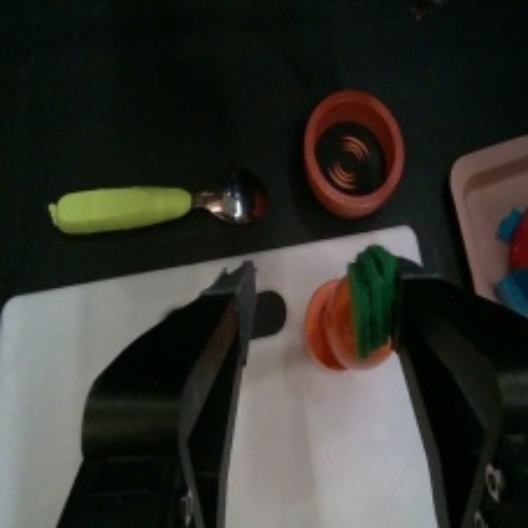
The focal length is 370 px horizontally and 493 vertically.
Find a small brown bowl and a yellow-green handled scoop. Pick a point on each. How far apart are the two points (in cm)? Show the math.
Small brown bowl: pixel (361, 166), depth ≈ 26.0 cm
Yellow-green handled scoop: pixel (238, 198), depth ≈ 25.6 cm
Difference in the image plane ≈ 8.9 cm
Depth difference = 26.0 − 25.6 = 0.4 cm
Distance = √(difference in the image plane² + depth difference²) = √(8.9² + 0.4²) = 8.9 cm
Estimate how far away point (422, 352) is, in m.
0.118
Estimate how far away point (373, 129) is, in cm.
26.2
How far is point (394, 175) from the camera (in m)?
0.239
